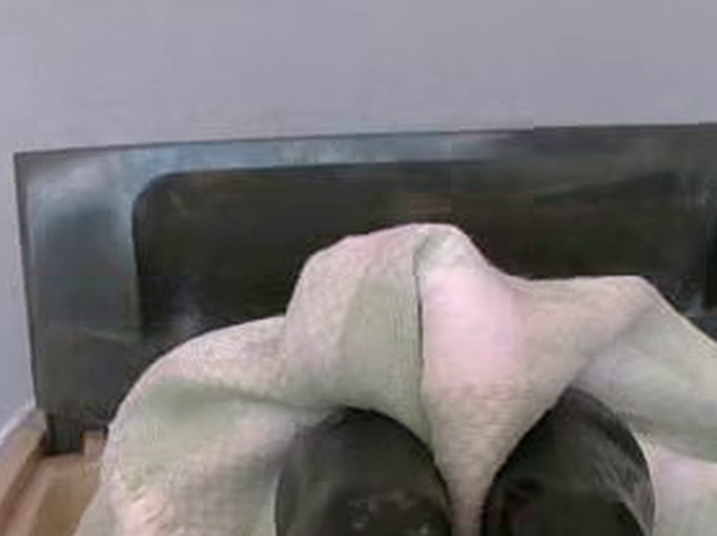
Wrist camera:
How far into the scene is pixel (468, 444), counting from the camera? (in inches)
3.0

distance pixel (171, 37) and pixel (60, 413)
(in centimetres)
28.6

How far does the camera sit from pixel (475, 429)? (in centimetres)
7.8

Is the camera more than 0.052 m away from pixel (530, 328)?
yes

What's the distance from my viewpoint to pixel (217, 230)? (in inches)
21.7

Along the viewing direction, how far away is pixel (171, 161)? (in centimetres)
55.5

